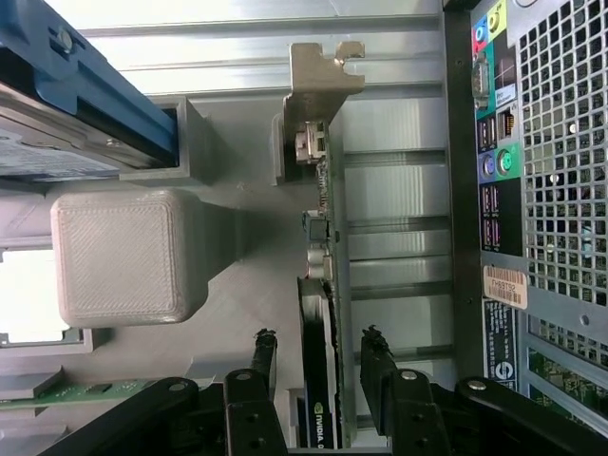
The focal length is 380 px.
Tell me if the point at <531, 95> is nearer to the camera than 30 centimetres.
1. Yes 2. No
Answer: 1
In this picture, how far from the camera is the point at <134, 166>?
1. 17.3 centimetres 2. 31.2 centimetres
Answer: 1
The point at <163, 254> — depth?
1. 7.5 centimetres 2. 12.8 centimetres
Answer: 1
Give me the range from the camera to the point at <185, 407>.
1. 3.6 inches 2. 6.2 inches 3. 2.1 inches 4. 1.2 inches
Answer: 1
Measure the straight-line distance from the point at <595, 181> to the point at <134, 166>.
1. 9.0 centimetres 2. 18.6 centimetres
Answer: 2
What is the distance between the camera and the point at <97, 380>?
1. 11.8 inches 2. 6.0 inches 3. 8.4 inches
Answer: 3
